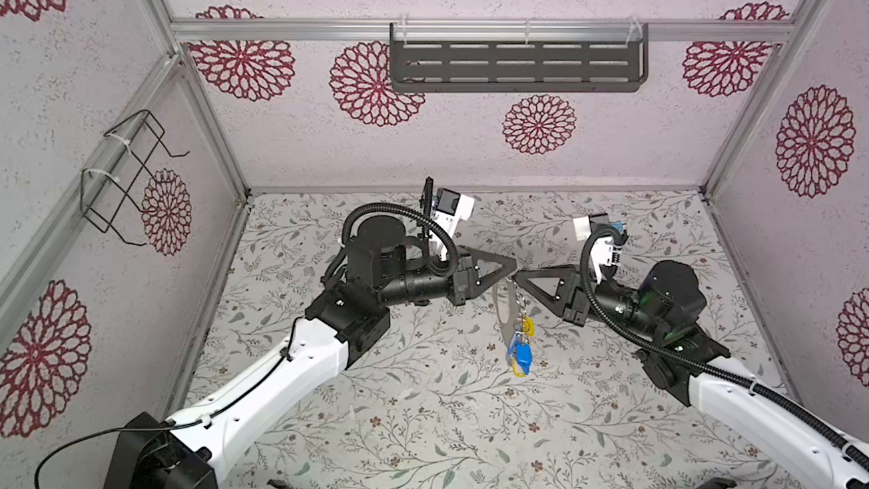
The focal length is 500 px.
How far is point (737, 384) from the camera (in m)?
0.542
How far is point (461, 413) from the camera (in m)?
0.884
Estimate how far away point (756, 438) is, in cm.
51.6
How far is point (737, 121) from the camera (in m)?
1.118
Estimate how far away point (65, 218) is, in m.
0.684
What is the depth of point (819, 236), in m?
0.921
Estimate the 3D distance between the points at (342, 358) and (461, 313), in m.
0.488
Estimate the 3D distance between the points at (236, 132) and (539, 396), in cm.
88.0
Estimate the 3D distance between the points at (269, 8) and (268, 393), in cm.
75.4
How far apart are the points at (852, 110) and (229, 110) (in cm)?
121.2
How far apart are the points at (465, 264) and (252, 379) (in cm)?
27.0
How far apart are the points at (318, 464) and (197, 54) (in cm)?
81.9
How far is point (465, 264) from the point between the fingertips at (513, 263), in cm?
9.6
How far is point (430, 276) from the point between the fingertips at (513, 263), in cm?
12.6
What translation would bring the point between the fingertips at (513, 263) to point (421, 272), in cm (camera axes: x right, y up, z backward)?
-12.4, -0.8, 5.6
